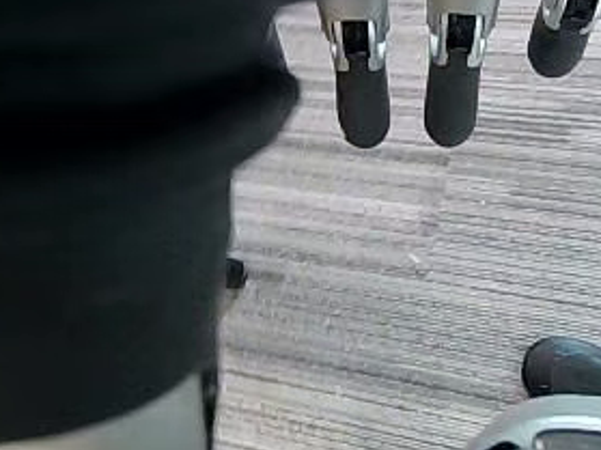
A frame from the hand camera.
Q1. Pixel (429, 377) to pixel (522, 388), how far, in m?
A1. 0.080

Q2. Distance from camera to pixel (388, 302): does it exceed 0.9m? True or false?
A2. False.

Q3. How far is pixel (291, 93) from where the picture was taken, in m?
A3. 0.063

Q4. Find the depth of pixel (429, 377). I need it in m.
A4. 0.575

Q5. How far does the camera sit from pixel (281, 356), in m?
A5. 0.636

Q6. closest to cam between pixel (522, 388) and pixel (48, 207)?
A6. pixel (48, 207)

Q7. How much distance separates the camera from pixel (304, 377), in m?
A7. 0.623

